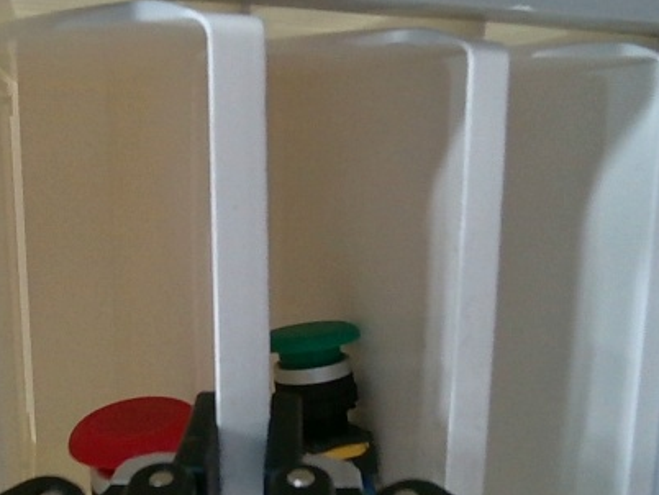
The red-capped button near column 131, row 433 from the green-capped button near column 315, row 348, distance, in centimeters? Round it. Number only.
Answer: 7
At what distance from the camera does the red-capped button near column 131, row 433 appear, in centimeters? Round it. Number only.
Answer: 20
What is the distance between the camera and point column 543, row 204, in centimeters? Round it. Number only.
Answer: 23
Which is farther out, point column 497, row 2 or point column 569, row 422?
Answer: point column 569, row 422
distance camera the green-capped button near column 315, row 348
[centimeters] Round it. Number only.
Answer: 23
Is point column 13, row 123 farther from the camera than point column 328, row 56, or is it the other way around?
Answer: point column 13, row 123
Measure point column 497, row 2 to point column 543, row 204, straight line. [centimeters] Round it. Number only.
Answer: 10
